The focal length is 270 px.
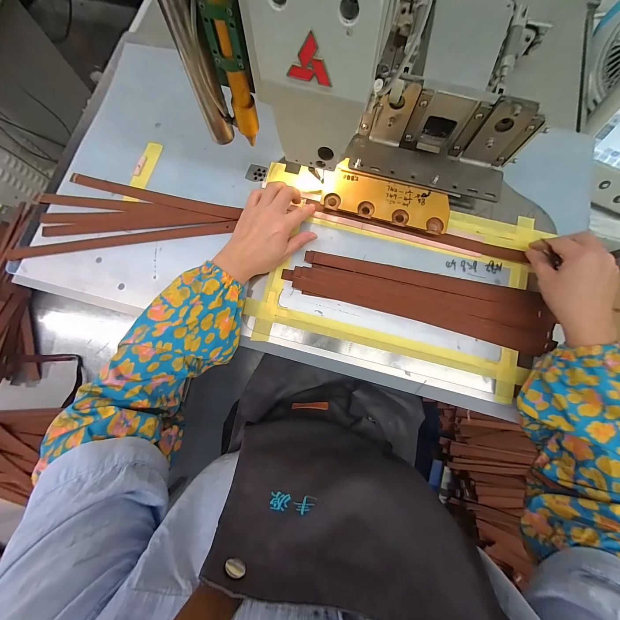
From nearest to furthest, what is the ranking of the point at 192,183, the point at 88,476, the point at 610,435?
the point at 88,476 < the point at 610,435 < the point at 192,183

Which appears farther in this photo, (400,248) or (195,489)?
(400,248)

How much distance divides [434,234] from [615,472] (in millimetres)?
324

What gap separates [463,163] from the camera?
1.287ft

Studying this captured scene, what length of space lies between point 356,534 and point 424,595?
0.06 m

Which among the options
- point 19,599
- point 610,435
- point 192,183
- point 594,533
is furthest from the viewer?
point 192,183

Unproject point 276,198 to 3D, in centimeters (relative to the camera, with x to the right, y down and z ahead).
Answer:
(-4.4, -14.7, 35.7)

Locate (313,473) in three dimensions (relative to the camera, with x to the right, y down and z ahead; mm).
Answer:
(4, 167, 277)

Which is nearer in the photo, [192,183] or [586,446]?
[586,446]

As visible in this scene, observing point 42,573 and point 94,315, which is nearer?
point 42,573

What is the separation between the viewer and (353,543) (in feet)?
0.71

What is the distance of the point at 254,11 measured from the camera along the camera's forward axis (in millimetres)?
194

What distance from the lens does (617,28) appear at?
1.634 ft

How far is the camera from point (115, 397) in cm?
28.6

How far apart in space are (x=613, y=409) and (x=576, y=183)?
1.202 ft

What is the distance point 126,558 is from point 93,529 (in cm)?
3.1

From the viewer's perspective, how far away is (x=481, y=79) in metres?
0.35

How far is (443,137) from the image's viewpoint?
39.5 centimetres

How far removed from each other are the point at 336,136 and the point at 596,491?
1.504 feet

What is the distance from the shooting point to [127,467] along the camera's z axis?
23.1cm

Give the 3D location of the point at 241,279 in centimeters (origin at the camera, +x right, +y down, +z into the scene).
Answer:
(-9.1, -4.0, 36.2)

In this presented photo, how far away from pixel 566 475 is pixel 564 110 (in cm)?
57.3

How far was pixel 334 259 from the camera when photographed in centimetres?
39.1
